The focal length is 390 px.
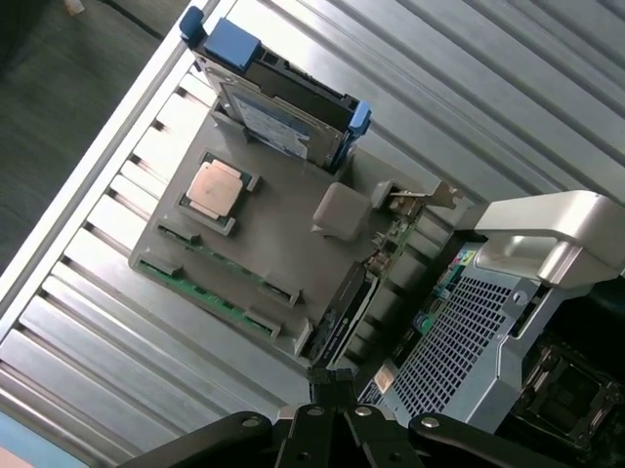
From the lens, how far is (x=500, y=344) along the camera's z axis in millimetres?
229

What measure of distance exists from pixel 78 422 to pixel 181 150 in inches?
11.16

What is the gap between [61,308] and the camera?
1.218ft

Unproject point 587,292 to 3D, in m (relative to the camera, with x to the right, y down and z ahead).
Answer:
(0.166, 0.032, 0.229)

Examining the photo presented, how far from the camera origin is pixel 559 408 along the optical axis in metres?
0.36

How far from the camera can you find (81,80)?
121.2 cm

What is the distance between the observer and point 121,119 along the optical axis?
0.37 meters

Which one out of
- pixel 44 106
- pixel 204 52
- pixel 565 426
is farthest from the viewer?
pixel 44 106

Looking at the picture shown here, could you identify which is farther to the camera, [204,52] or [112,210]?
[112,210]

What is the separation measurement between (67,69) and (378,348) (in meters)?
1.35

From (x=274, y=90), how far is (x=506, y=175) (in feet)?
0.88

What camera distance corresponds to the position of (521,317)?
23.0 centimetres

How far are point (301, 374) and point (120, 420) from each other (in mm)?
182

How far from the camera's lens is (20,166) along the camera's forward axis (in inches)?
47.19

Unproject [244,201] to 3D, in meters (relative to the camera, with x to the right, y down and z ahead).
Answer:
(-0.064, -0.036, 0.369)

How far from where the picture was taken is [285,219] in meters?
0.37

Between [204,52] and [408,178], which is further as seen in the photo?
[408,178]

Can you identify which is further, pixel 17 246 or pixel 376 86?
pixel 17 246

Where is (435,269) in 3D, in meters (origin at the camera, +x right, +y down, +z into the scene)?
(0.118, 0.030, 0.368)

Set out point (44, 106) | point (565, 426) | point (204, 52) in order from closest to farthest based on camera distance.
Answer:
point (204, 52), point (565, 426), point (44, 106)

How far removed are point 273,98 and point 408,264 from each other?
220 millimetres

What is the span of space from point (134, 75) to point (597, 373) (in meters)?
1.37

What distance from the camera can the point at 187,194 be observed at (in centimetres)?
35.6
